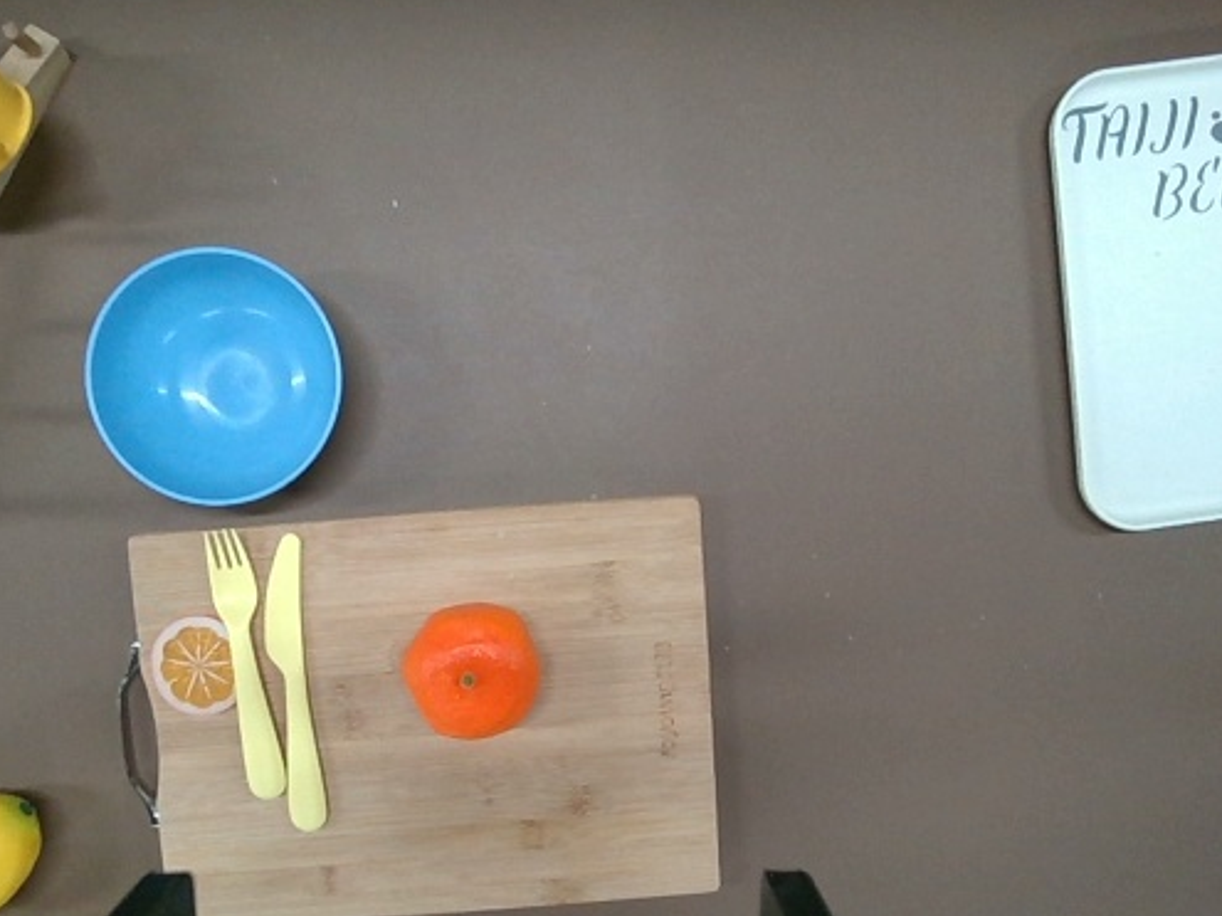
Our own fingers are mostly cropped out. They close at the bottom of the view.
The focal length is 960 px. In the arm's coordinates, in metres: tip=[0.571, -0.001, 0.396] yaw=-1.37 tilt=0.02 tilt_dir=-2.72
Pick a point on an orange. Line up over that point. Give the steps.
Orange: pixel (470, 667)
Going straight down, the gripper lands at: (520, 564)
Gap right in the image ≈ -0.026 m
Gap up in the image ≈ -0.045 m
Image right, in the arm's axes = (cos(yaw), sin(yaw)) = (cos(-1.37), sin(-1.37)) = (0.199, -0.980)
Image up, in the arm's axes = (-sin(yaw), cos(yaw)) = (0.980, 0.199)
Move = gap right · image right + gap up · image up = -0.026 · (0.199, -0.980) + (-0.045) · (0.980, 0.199) = (-0.049, 0.017) m
Target = tip + move = (0.571, -0.001) + (-0.049, 0.017) = (0.522, 0.016) m
Distance to move = √((-0.049)² + 0.017²) = 0.052 m
Lined up to begin with (within 0.02 m)? 0.052 ≥ 0.02, so no
